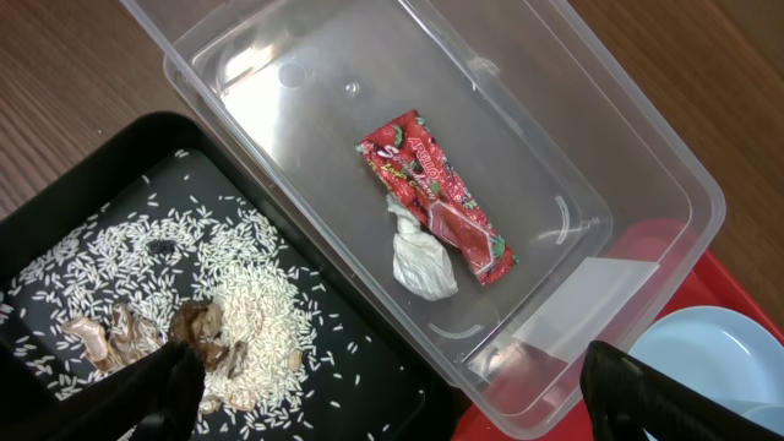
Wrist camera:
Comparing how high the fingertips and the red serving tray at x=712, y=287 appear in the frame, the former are lower.
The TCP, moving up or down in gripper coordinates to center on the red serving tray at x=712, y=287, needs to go 4.8in down.
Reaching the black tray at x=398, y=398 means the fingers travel 0.2in to the right, 6.3in down and 4.8in forward.
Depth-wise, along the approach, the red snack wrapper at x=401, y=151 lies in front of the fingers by 8.0in.
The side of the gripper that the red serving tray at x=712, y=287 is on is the right.
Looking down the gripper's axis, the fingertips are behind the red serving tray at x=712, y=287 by 7.9in.
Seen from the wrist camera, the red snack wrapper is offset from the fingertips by 0.2in to the right.
